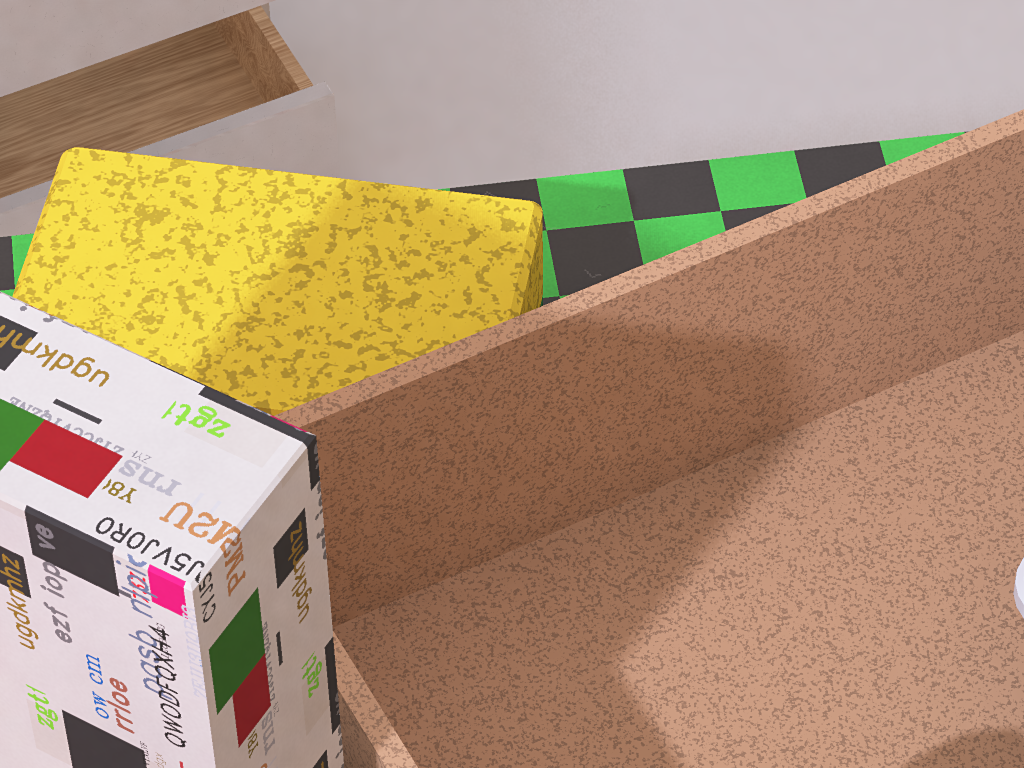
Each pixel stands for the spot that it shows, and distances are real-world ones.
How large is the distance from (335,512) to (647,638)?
0.078 metres

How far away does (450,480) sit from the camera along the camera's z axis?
0.770m

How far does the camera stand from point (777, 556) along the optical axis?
799 millimetres

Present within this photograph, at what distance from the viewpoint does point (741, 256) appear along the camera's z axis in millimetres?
765

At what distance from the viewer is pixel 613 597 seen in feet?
2.597

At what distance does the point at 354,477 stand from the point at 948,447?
0.149m

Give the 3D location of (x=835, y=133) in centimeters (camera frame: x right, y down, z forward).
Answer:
(18.6, -14.4, 205.0)

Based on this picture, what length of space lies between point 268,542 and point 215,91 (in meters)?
1.477

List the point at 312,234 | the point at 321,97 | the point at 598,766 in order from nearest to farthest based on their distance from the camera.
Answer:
the point at 598,766 < the point at 312,234 < the point at 321,97

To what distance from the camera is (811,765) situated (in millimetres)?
762

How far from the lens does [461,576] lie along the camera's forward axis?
2.611 ft

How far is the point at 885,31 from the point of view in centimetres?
210.3

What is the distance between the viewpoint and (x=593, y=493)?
0.800 meters

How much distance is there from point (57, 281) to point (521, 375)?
119 millimetres

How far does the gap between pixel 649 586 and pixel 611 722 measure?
0.038 metres

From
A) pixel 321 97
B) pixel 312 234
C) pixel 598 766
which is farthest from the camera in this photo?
pixel 321 97

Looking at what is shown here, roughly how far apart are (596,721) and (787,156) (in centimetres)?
17.9

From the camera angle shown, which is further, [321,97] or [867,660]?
[321,97]

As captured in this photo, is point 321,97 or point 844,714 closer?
point 844,714

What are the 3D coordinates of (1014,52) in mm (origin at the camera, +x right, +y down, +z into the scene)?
(294, -194, 2091)

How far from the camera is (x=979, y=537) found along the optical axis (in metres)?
0.801

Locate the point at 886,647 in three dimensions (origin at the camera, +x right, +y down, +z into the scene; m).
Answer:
(0.082, 0.058, 0.782)
